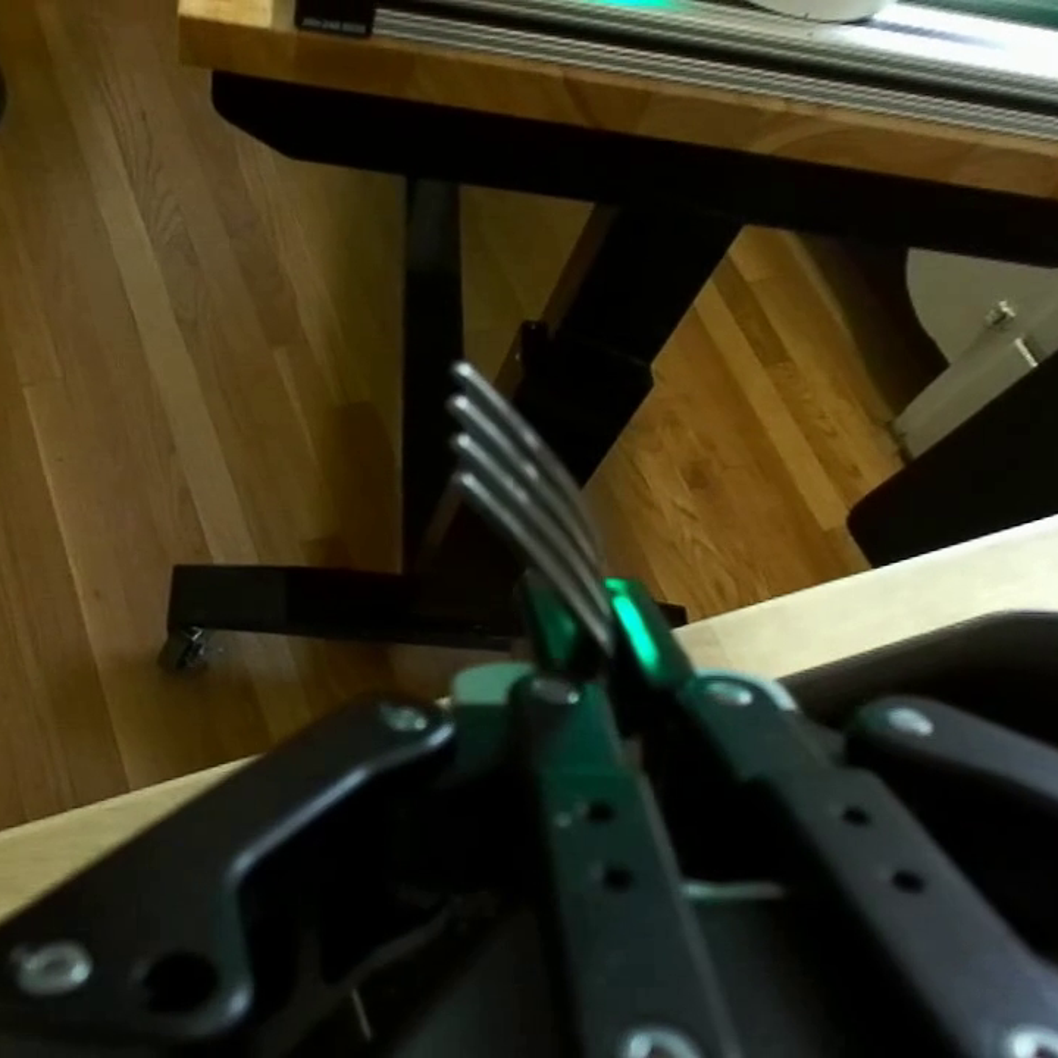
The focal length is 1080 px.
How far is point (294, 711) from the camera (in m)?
1.289
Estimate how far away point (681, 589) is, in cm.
145.3
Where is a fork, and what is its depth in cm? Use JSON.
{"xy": [523, 475], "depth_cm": 15.4}
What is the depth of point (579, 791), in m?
0.100
